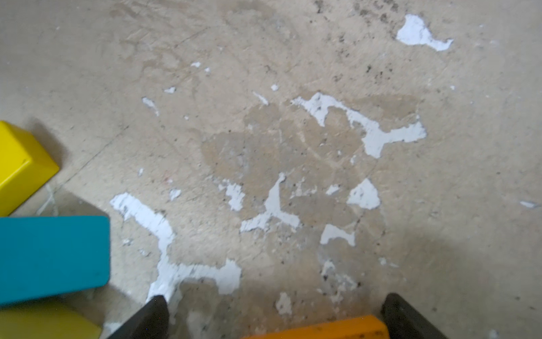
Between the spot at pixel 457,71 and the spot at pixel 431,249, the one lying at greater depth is the spot at pixel 457,71.
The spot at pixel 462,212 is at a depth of 10.5 centimetres.
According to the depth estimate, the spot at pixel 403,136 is 11.6 centimetres from the camera.
